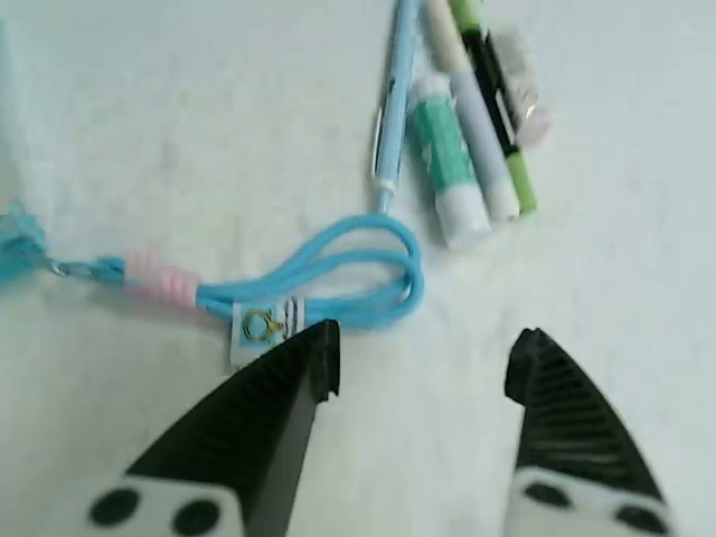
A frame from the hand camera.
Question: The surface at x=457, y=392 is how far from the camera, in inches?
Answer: 8.0 in

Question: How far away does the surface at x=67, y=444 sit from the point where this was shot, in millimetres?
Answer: 191 mm

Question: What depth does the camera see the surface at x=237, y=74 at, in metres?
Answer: 0.264 m

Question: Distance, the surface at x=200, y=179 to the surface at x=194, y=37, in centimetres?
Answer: 9.1 cm

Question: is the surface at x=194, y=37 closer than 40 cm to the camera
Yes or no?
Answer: yes

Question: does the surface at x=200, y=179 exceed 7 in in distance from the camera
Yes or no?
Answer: yes

